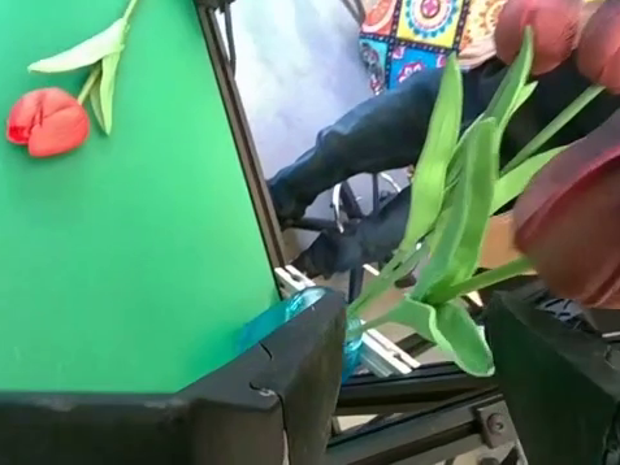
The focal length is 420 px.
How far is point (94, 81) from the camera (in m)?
0.30
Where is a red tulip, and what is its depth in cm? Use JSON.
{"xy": [48, 116], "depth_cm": 26.4}
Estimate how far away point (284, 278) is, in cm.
37.2
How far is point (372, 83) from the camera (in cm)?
225.0
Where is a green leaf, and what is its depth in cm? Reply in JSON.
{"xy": [104, 43], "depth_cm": 31.1}
